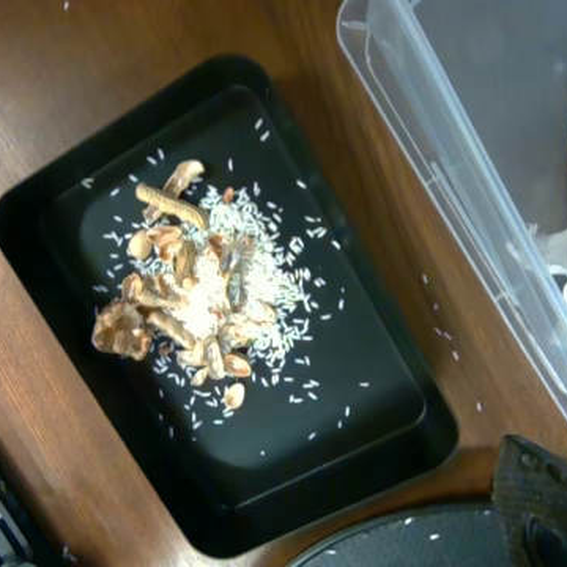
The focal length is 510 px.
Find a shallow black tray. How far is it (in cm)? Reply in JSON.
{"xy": [249, 478], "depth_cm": 36.4}
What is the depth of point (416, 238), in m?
0.321
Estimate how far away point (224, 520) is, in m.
0.366
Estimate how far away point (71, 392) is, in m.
0.366
